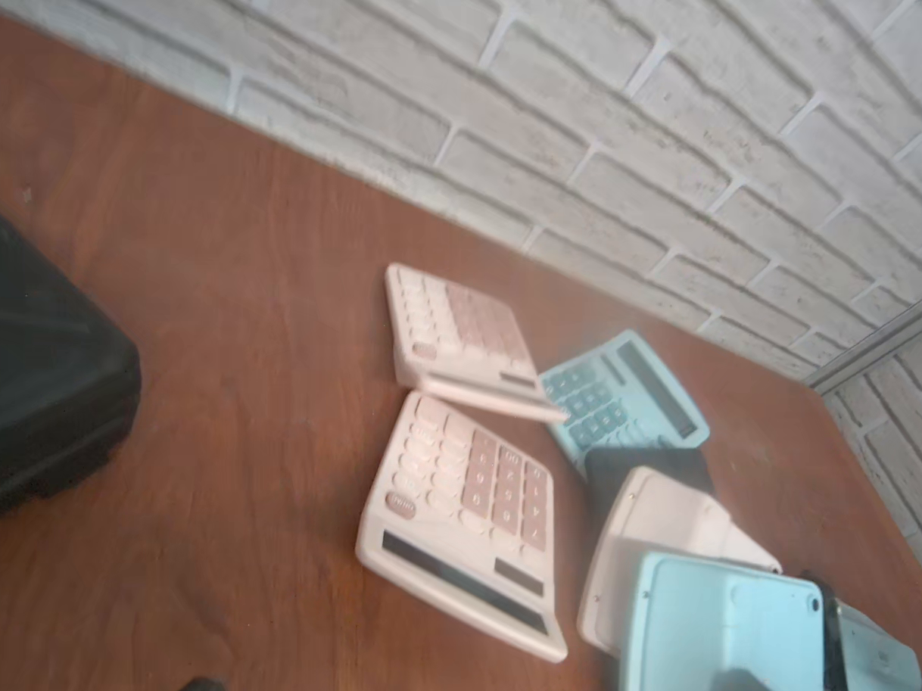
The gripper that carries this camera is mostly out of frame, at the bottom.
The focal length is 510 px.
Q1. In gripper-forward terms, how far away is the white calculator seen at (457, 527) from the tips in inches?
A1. 6.3 in

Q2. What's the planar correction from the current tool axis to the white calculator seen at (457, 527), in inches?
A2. 0.4 in left and 3.9 in down

